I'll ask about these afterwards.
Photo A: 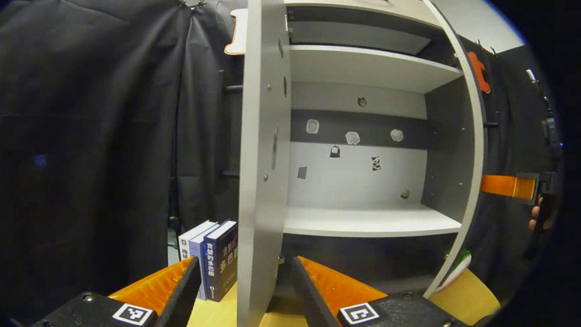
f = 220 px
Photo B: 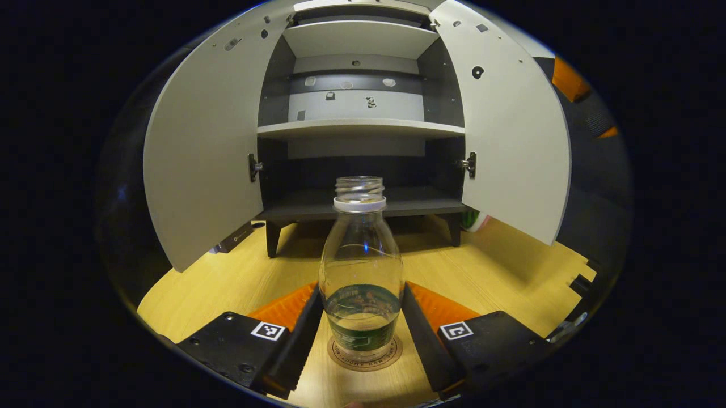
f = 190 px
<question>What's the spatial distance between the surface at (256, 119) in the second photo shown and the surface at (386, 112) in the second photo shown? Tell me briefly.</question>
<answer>About 44.4 cm, straight-line.</answer>
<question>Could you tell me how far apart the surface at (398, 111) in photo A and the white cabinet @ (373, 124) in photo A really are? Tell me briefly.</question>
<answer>Looks like 11.5 cm.</answer>
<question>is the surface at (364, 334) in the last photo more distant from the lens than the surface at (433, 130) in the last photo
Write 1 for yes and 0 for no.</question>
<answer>0</answer>
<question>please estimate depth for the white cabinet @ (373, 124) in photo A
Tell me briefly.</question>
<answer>I'd estimate 65.2 cm.</answer>
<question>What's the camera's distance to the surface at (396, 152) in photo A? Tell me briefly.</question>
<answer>Roughly 65.3 cm.</answer>
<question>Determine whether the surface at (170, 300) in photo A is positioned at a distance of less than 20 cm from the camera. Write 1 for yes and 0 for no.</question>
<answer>1</answer>
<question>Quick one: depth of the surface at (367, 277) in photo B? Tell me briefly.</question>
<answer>Close to 10.4 cm.</answer>
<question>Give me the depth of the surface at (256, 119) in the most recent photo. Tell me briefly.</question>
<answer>Around 27.5 cm.</answer>
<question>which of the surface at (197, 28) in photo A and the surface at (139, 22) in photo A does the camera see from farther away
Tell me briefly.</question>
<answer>The more distant is the surface at (197, 28) in photo A.</answer>
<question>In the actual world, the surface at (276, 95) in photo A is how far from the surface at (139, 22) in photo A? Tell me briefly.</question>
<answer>It's about 68.7 cm.</answer>
